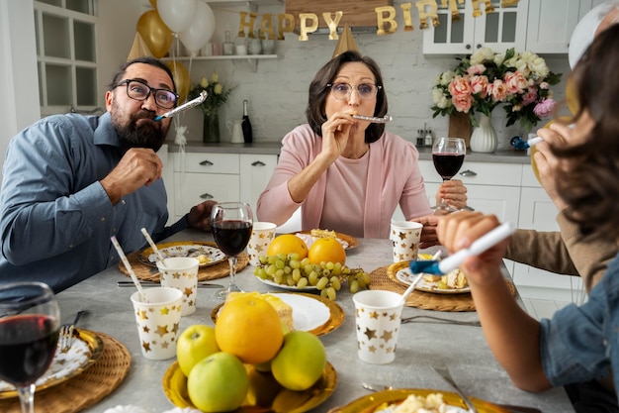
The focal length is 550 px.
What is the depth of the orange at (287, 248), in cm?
135.8
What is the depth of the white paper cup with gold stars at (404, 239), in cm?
145.1
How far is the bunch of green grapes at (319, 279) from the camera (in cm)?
124.5
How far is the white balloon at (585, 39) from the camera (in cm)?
231.8
